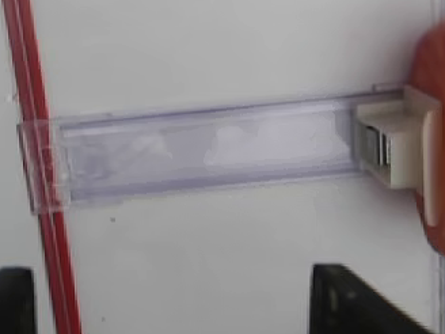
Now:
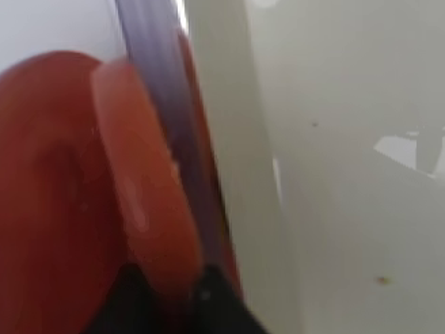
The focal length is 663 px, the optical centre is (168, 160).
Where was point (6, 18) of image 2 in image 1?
out of view
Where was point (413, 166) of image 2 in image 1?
out of view
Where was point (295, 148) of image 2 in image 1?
out of view
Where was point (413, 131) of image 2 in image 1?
out of view
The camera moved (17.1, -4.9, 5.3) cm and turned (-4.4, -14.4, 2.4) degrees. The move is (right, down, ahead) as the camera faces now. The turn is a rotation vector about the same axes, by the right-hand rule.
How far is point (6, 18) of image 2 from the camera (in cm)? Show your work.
Same point in image 1: out of view, so can't triangulate
Depth ~ 16.7 cm
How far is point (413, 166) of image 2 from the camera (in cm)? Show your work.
Same point in image 1: out of view, so can't triangulate
Depth ~ 15.5 cm
